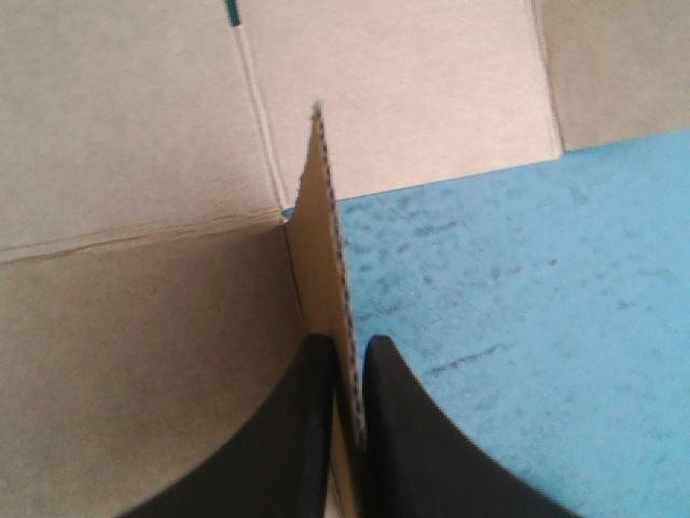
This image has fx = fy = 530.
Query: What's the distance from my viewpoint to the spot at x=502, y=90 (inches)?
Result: 7.5 inches
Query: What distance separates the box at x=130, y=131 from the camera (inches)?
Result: 6.5 inches
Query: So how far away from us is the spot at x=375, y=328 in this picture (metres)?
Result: 0.183 metres
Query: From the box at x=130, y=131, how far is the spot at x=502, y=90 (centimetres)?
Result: 12.7 centimetres
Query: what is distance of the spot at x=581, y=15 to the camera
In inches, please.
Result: 7.7 inches
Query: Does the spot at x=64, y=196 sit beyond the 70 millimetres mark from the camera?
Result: yes
